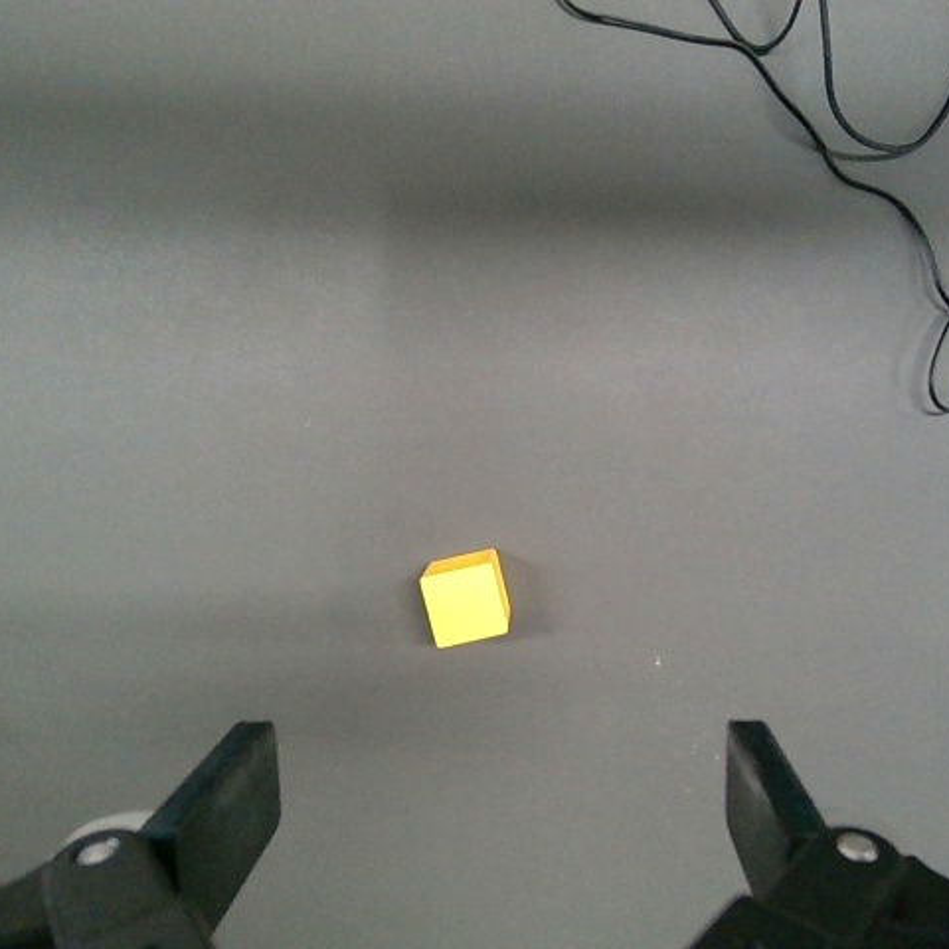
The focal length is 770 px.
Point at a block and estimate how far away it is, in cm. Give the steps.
Position in the image: (465, 598)
Opposite edges: (424, 608), (509, 589)
Span in the image = √((509 - 424)² + (608 - 589)²) = 87 px
Real span ≈ 5.9 cm
Distance from the camera = focal length × real span / span in the image = 770 × 5.9 / 87 = 52.2 cm
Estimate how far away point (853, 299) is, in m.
0.546
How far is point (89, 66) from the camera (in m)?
0.522
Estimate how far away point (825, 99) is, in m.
0.533
